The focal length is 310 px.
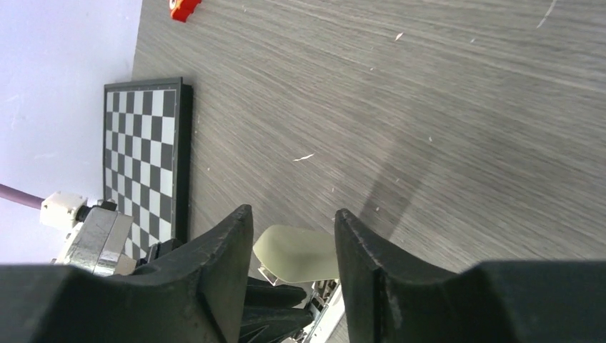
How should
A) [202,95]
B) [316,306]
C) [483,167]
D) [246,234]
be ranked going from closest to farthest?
[246,234], [483,167], [316,306], [202,95]

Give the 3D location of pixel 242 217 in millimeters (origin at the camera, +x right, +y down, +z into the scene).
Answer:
(-22, 16, 121)

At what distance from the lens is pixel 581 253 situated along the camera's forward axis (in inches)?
6.13

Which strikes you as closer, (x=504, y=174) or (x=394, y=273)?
(x=394, y=273)

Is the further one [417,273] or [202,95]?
[202,95]

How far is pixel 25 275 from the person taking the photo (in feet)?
0.108

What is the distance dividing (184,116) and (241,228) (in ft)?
1.062

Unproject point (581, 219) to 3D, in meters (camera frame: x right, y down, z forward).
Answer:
(0.143, 0.022, 0.155)

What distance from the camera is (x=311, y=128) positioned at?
27.1 centimetres

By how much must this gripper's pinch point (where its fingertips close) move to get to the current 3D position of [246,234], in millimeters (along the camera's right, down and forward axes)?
(-17, 5, -30)

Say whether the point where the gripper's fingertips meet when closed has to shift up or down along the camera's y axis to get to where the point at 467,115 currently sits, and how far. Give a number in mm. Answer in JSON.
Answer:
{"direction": "up", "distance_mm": 55}

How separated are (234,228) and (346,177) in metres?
0.154

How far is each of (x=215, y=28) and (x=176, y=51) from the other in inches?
3.76

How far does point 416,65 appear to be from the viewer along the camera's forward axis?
207 mm

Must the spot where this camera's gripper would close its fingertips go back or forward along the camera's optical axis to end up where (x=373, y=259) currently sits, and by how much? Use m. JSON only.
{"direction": "back", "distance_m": 0.067}

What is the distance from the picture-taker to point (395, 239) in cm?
22.3

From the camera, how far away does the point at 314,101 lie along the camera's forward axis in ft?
0.878

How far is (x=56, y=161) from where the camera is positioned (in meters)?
0.602

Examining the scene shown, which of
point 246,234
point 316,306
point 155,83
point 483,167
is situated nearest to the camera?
point 246,234

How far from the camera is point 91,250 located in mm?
158

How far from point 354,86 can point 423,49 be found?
0.055 metres

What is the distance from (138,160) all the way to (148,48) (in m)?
0.179

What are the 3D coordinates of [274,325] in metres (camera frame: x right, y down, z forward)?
(-0.019, 0.113, 0.231)

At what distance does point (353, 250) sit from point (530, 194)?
0.136 metres

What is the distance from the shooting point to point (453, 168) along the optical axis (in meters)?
0.195

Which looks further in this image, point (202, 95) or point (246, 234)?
point (202, 95)

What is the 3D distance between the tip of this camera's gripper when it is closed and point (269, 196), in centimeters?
16.6
